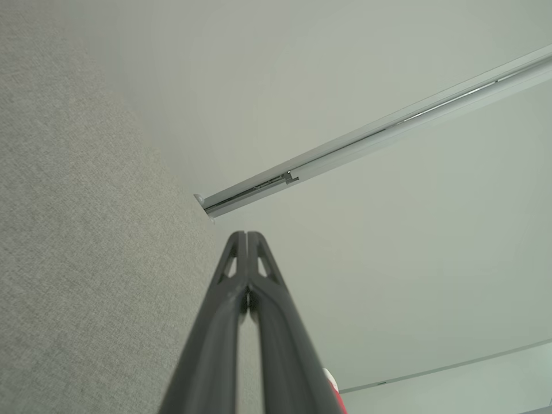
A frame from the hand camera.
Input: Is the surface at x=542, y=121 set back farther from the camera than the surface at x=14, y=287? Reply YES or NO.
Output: YES
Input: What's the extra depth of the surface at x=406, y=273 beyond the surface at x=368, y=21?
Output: 32.4 cm
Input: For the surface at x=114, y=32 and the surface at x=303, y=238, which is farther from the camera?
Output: The surface at x=303, y=238
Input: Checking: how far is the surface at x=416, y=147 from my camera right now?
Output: 72.7 cm
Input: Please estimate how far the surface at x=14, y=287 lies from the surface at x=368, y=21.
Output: 70.8 cm
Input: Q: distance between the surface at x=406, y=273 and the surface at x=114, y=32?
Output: 101.7 cm
